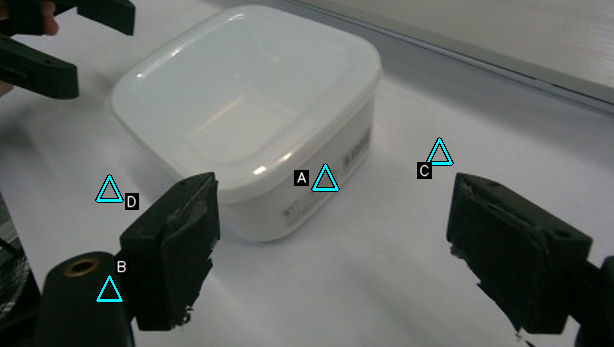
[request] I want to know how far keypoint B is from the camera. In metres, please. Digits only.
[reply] 0.056
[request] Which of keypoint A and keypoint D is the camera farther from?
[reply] keypoint D
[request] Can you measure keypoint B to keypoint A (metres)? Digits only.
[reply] 0.122
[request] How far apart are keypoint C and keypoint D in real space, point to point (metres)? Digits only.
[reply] 0.223
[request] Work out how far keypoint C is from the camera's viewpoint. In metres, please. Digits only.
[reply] 0.193
